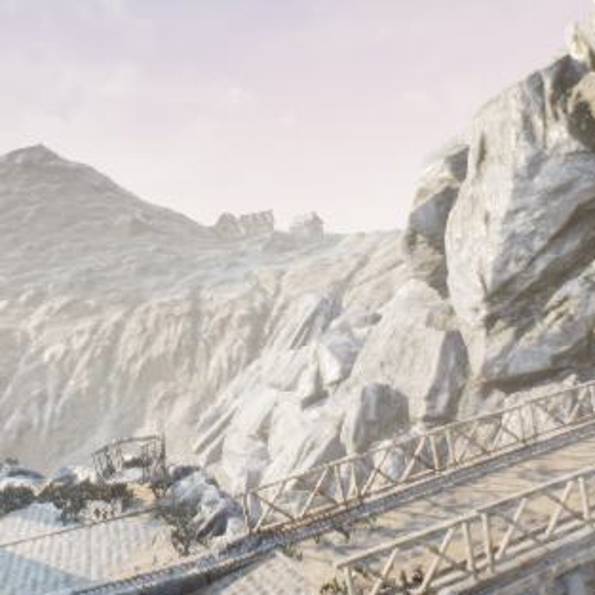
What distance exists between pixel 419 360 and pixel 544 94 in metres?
15.5

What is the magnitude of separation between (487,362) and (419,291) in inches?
467

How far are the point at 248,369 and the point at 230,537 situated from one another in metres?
43.6

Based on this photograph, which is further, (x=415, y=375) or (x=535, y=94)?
(x=415, y=375)

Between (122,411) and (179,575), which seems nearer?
(179,575)

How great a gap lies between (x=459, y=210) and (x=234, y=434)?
23948 mm

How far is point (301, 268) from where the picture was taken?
78258 mm

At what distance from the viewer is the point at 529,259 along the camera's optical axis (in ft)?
95.3

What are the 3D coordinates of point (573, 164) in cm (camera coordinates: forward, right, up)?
(2765, 1142, 566)

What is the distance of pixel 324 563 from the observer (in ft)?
42.2

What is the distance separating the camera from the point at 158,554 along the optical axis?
14.3 m

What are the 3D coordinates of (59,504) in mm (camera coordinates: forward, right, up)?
(17991, -7371, -6397)

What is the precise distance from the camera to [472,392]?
110 ft

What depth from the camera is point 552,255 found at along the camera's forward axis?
28.5 meters

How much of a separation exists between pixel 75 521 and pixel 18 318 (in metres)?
65.0

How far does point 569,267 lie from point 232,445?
90.8ft

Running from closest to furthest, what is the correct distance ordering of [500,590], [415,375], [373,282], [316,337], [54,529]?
1. [500,590]
2. [54,529]
3. [415,375]
4. [316,337]
5. [373,282]

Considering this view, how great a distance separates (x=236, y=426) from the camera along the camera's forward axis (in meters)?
47.8

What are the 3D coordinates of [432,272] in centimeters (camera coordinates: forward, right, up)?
(3939, 807, 154)

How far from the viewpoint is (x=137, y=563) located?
1395 centimetres

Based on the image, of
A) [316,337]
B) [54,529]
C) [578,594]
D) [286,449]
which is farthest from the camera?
[316,337]

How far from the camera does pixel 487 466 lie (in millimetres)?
17064

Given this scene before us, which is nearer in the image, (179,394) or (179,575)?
(179,575)
